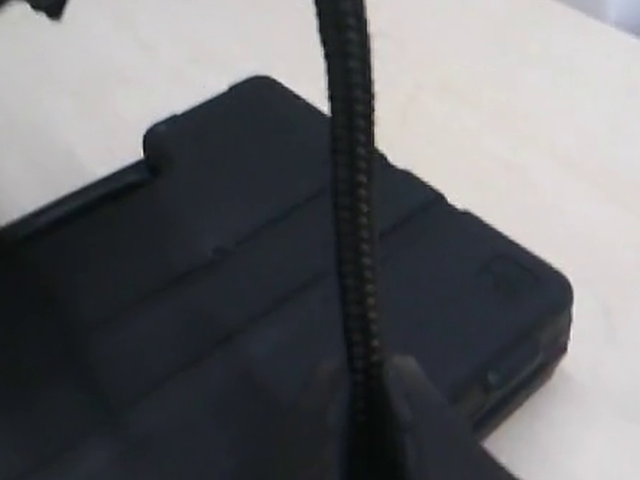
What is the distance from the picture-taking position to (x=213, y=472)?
0.763 feet

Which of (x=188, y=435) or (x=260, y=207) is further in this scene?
(x=260, y=207)

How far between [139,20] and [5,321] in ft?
1.094

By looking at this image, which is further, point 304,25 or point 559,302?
point 304,25

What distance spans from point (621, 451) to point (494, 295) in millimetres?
94

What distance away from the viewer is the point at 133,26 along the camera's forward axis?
54.2 centimetres

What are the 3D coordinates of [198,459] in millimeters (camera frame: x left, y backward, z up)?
(40, -236, -72)

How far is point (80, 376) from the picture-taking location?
10.20 inches

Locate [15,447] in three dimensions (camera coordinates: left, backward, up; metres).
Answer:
(0.101, -0.240, -0.069)

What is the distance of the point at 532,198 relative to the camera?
1.340ft

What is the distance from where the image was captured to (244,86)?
381 millimetres

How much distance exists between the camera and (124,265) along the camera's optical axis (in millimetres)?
296

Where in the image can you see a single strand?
(353, 187)

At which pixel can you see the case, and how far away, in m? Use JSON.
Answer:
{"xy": [171, 359], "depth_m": 0.263}

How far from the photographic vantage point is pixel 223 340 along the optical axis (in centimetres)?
26.8

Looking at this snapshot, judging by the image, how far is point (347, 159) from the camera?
10.2 centimetres

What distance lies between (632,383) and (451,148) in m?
0.179

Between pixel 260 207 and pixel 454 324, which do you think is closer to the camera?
pixel 454 324

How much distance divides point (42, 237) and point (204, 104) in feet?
0.358
